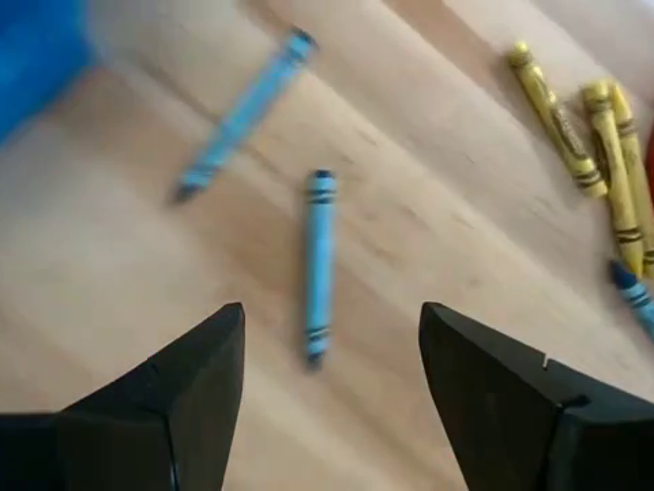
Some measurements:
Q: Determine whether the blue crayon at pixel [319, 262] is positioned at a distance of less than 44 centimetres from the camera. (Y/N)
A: Y
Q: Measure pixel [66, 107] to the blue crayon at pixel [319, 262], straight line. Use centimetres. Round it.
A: 13
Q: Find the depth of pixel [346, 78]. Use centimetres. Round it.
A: 20
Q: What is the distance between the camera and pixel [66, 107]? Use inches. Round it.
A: 7
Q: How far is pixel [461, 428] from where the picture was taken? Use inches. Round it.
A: 3
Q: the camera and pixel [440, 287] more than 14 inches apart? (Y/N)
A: N
